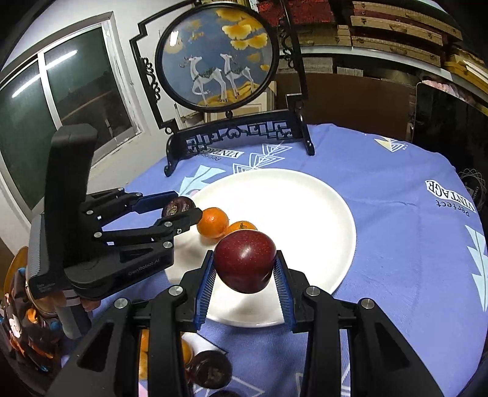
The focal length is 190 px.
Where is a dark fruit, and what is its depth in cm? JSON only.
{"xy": [244, 255], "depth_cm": 10.0}
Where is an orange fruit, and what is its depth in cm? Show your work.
Pixel: (212, 225)
Opposite edges: (207, 237), (219, 209)
Span in pixels = sqrt((219 - 207)^2 + (237 - 209)^2) = 30 px
Real span: about 4.2 cm
Depth = focal length * real span / span in pixels = 190 * 4.2 / 30 = 26.6 cm
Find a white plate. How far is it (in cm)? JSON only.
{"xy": [309, 222], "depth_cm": 25.6}
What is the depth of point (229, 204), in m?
0.317
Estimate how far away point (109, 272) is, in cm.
8.7
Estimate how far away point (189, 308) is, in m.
0.067
